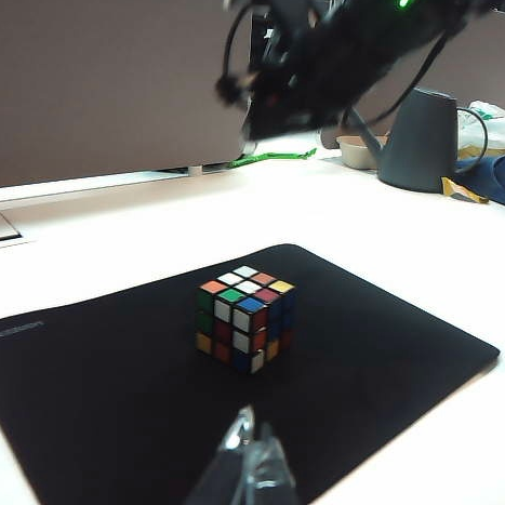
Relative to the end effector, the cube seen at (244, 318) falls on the left.
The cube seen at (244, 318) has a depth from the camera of 36.6 centimeters.
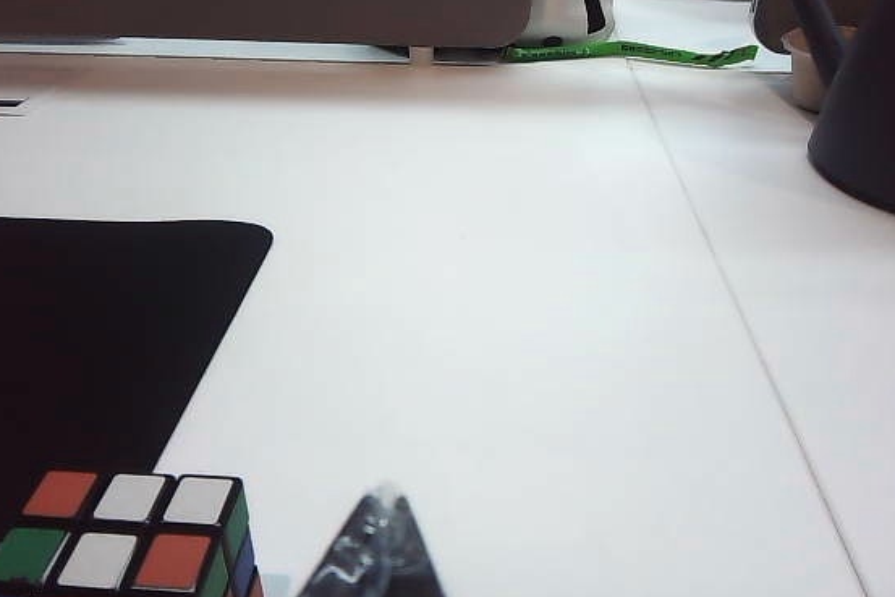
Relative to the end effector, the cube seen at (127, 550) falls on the left.
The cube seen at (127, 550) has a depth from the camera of 19.0 centimeters.
